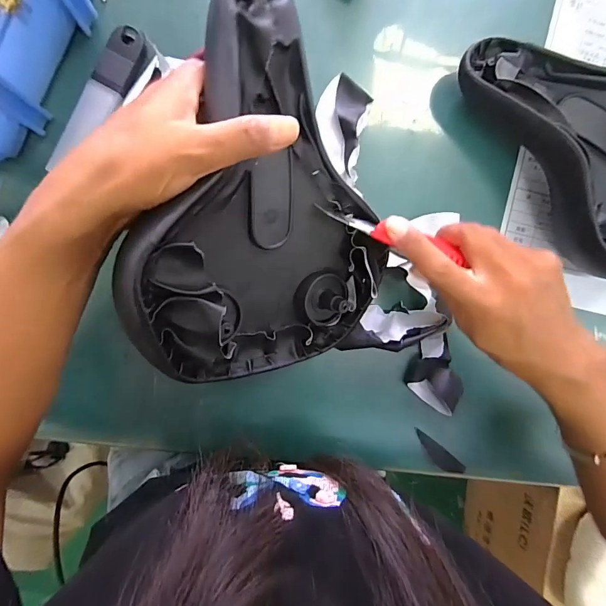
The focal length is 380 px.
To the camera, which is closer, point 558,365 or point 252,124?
point 252,124

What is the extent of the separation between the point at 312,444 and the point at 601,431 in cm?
22.7

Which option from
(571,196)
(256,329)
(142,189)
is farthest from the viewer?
(571,196)

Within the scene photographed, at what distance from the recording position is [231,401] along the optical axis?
1.204ft

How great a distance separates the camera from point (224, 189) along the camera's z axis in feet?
0.725

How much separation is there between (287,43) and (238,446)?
0.323 m

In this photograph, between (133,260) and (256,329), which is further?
(256,329)

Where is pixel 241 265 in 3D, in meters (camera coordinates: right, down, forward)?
(-0.041, -0.025, 0.257)

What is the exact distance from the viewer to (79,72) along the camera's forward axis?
312mm

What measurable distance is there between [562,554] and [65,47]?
2.909 feet

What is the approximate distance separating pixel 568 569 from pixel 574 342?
54.3cm

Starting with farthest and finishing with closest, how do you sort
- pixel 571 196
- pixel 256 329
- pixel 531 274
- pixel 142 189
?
pixel 571 196
pixel 256 329
pixel 531 274
pixel 142 189

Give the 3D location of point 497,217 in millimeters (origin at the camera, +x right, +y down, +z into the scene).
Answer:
(183, -80, 360)

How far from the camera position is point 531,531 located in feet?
2.931

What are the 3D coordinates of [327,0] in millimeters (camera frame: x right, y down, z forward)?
(21, -260, 330)

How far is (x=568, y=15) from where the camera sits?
35.2cm

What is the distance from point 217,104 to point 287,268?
0.115m

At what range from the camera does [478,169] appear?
354 millimetres

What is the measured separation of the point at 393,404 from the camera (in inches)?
14.16

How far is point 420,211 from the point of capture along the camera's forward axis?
344 millimetres

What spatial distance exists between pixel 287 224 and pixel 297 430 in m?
0.209

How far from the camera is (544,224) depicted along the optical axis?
14.27 inches

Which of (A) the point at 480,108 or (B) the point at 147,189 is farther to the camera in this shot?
(A) the point at 480,108
